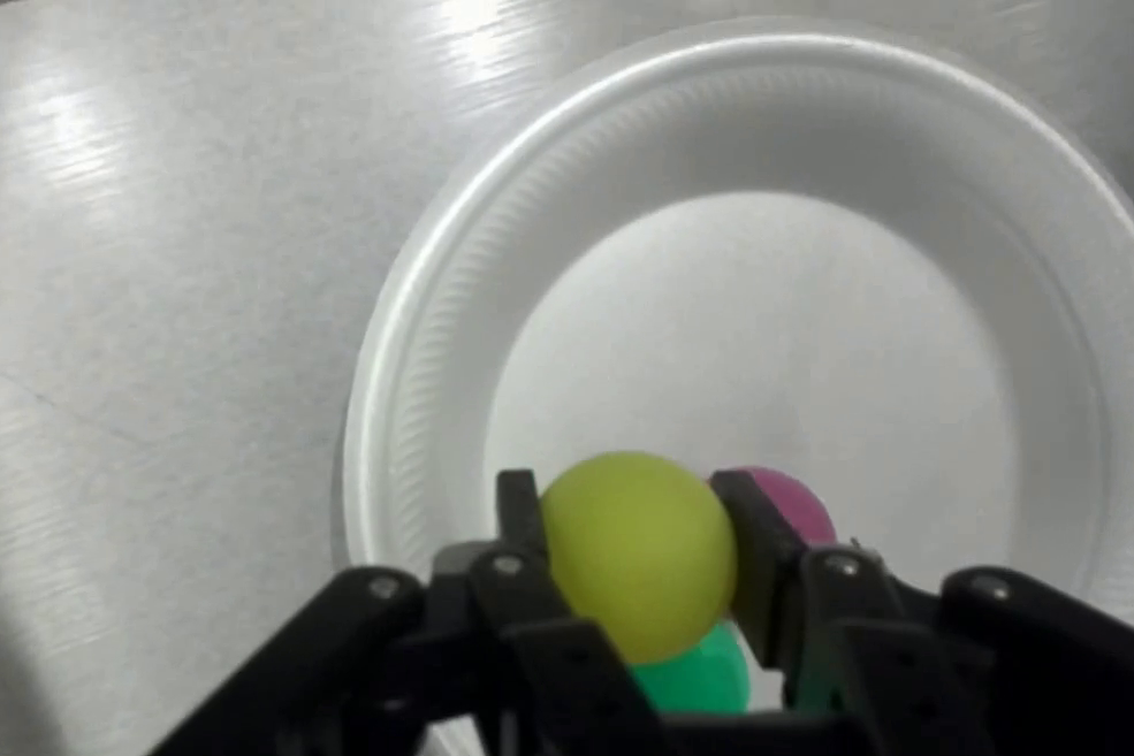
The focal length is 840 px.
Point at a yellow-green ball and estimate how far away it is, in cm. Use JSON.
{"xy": [641, 542], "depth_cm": 14.5}
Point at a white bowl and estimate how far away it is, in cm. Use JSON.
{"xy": [790, 262], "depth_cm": 22.9}
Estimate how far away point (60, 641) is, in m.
0.216
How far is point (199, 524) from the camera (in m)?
0.219
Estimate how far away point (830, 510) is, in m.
0.233
